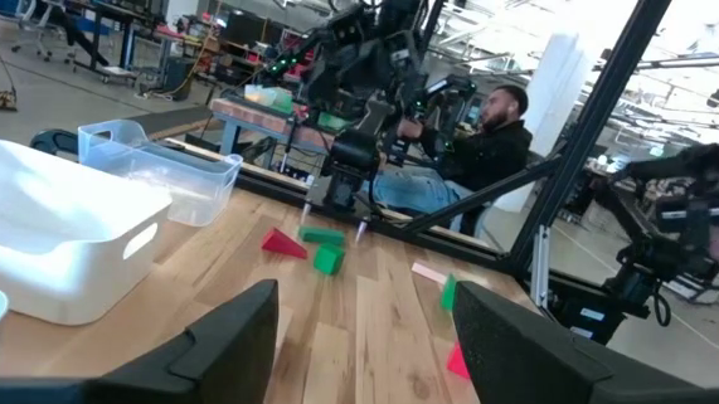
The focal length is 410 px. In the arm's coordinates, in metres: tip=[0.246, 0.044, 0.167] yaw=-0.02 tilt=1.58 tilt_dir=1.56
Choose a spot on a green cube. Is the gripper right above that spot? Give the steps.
Green cube: at (329, 256)
Spot straight below the gripper: below the image
Offset right in the image ~ 0.027 m
Offset up in the image ~ 0.413 m
Image right, in the arm's axes = (cos(yaw), sin(yaw)) = (cos(-0.02), sin(-0.02)) = (1.000, -0.020)
Image up, in the arm's axes = (-sin(yaw), cos(yaw)) = (0.020, 1.000)
Move = offset right * image right + offset up * image up = 0.027 * (1.000, -0.020) + 0.413 * (0.020, 1.000) = (0.035, 0.412) m
New position = tip + move = (0.246, 0.044) + (0.035, 0.412) = (0.281, 0.456) m
Length of the move = sqrt(0.035**2 + 0.412**2) = 0.413 m
Lined up (within 0.02 m)? 0.413 >= 0.02, so no
